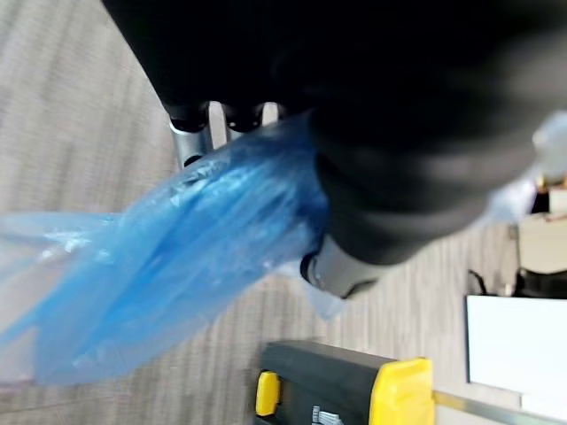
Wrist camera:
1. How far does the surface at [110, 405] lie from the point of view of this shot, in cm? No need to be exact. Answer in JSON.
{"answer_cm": 56}
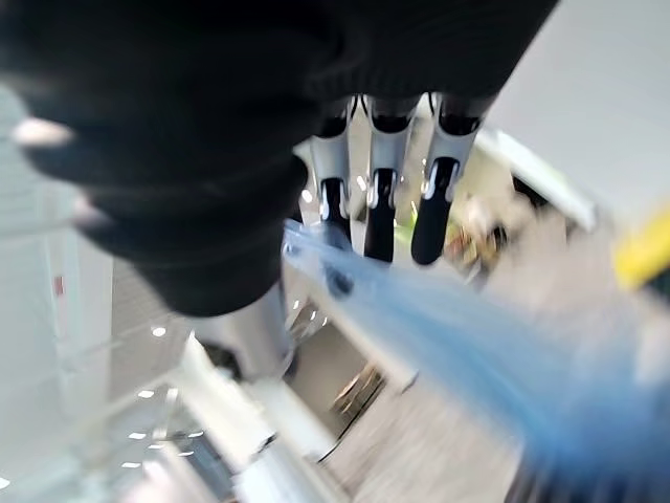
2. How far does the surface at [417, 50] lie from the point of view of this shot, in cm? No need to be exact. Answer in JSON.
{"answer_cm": 6}
